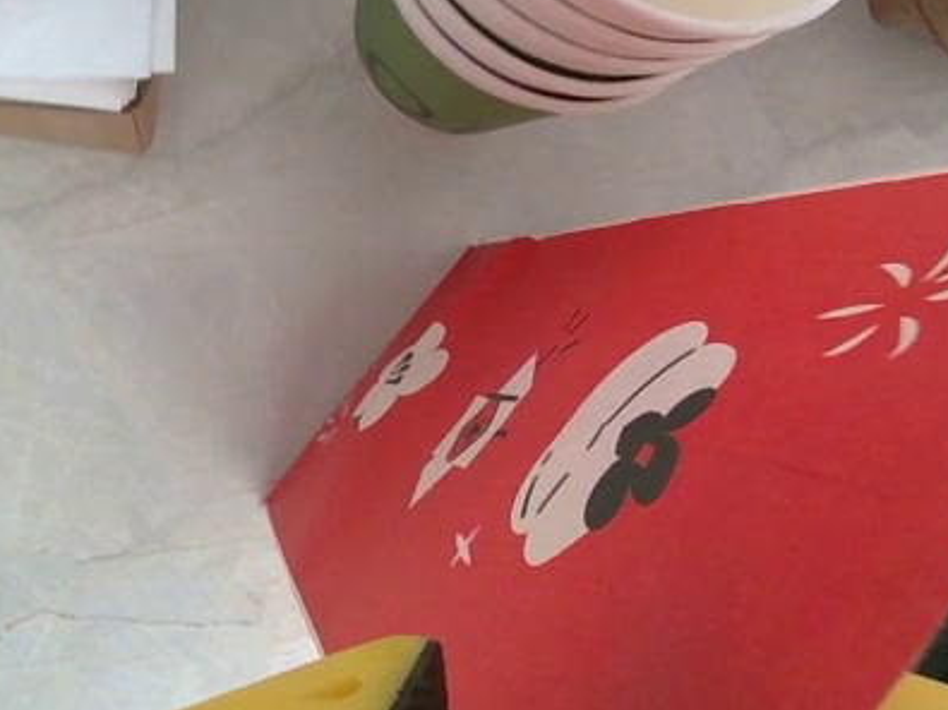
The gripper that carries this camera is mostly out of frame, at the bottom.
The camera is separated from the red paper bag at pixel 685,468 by 4 in.
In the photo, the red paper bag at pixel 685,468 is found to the right of the gripper.
